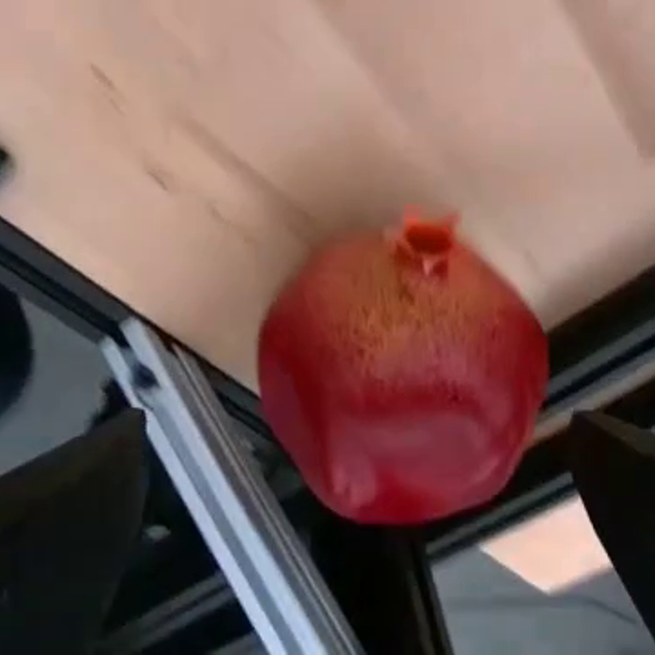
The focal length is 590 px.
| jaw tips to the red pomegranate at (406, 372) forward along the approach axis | 3.7 centimetres |
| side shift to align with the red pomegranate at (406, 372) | 1.3 centimetres right |
